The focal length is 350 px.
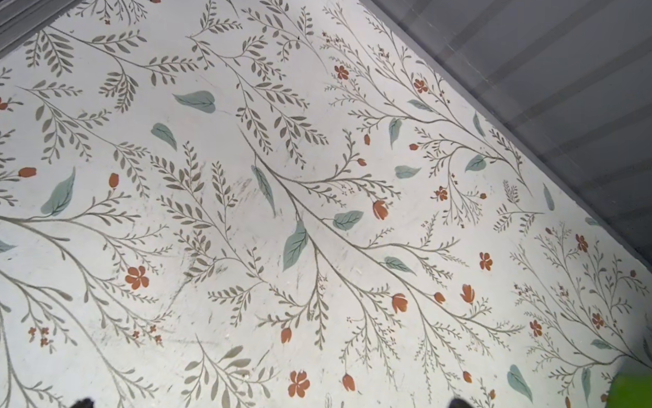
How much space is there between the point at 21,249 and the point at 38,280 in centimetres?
2.0

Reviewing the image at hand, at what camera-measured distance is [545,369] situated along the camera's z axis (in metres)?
0.351

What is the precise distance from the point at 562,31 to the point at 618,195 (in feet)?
0.675

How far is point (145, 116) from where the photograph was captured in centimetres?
24.1

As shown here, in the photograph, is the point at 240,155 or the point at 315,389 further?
the point at 240,155

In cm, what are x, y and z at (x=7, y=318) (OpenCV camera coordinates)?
(-17.9, 6.0, 16.8)

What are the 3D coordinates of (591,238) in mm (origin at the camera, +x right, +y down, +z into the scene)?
(284, 38, 442)

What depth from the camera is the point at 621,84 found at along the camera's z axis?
1.292 feet

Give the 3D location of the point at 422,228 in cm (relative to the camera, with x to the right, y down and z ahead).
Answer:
(8.2, 2.1, 33.3)

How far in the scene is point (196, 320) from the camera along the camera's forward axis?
217 mm

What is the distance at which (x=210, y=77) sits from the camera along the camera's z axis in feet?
0.906

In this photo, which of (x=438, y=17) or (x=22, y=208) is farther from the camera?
(x=438, y=17)

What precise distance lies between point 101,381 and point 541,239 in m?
0.416

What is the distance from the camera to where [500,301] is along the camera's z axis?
0.350 m

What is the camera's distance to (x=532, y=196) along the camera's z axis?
417 millimetres

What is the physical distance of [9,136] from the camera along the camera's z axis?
0.195 metres

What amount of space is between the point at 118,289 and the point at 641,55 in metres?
0.470

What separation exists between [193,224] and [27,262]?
0.100 meters

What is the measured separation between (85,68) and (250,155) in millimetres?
131

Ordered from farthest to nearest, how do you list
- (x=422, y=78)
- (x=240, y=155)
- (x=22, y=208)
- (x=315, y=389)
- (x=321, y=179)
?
1. (x=422, y=78)
2. (x=321, y=179)
3. (x=240, y=155)
4. (x=315, y=389)
5. (x=22, y=208)

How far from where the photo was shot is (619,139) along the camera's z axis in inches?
16.92

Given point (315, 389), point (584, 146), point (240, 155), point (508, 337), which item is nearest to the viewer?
point (315, 389)

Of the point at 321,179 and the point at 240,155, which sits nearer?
the point at 240,155
